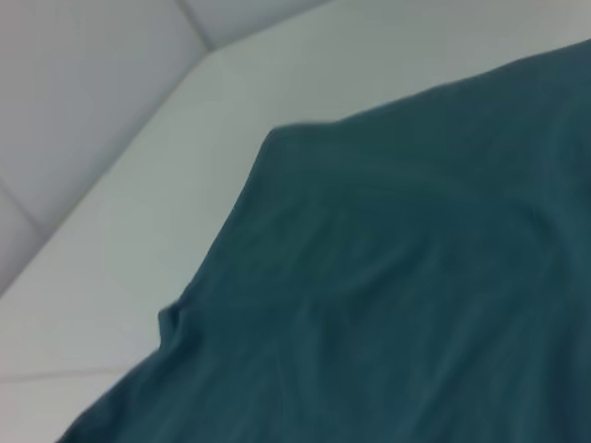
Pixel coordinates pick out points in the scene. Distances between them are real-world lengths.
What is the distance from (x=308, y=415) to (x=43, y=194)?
0.623m

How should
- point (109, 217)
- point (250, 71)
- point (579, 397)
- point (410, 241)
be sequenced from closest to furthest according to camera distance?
point (579, 397) < point (410, 241) < point (109, 217) < point (250, 71)

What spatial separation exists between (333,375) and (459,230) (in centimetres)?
11.9

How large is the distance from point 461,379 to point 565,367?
51 mm

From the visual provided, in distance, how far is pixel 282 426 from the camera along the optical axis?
1.457 ft

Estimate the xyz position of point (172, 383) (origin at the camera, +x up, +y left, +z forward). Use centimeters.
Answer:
(-10.8, 8.2, 53.7)

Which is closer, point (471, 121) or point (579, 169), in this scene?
point (579, 169)

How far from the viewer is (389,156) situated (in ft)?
2.017

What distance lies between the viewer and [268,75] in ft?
3.073

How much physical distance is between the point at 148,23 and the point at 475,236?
0.754 m

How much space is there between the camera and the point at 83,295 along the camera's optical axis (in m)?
0.748

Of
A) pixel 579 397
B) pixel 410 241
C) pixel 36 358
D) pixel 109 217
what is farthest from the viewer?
pixel 109 217

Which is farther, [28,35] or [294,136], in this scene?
[28,35]

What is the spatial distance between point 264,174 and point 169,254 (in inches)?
4.31

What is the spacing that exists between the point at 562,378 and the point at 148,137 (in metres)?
0.747

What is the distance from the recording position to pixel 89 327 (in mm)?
687

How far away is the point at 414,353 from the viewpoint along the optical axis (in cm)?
43.0

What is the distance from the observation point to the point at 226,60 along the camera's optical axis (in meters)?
1.091

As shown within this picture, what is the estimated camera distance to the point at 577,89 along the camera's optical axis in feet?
1.779

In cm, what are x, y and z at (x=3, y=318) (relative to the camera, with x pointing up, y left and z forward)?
(-9.8, 29.5, 81.7)

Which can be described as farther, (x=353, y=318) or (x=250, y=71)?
(x=250, y=71)

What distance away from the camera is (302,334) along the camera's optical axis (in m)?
0.499

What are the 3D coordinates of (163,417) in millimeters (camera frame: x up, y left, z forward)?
(-124, 84, 514)
